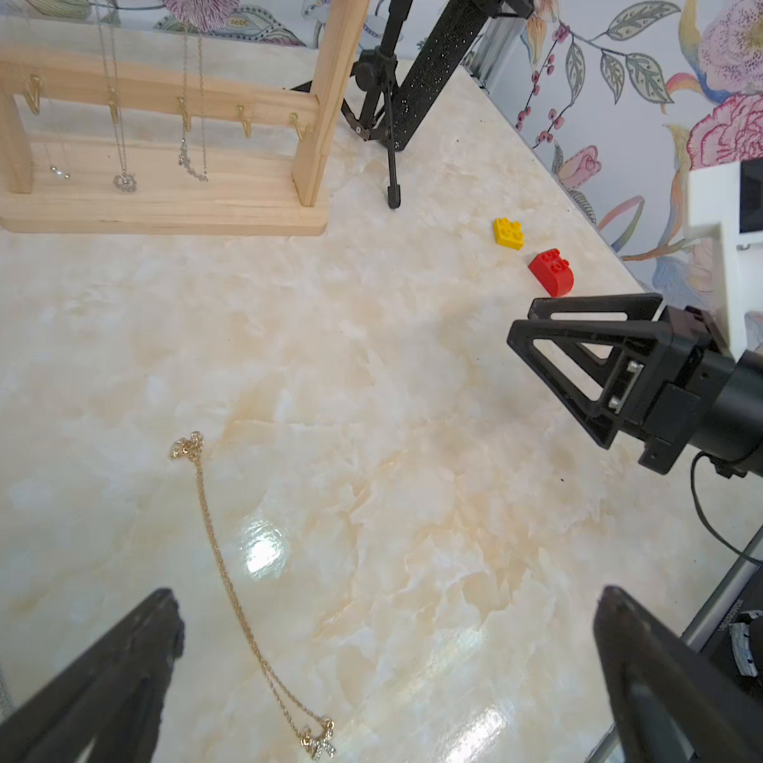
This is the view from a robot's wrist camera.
<question>How much more forward travel do the fingers need to be level with the light natural-wood jewelry display stand at [155, 212]?
[1] 13.8 centimeters
[2] 121.9 centimeters
[3] 58.9 centimeters
[4] 28.5 centimeters</question>
<answer>4</answer>
<question>Teleop question: on the wrist feed, do I drive up or down to aim at the light natural-wood jewelry display stand at [155, 212]?
[1] up
[2] down</question>
<answer>1</answer>
<question>quick check: the light natural-wood jewelry display stand at [155, 212] left or right of the tool tip
[1] right
[2] left</question>
<answer>2</answer>
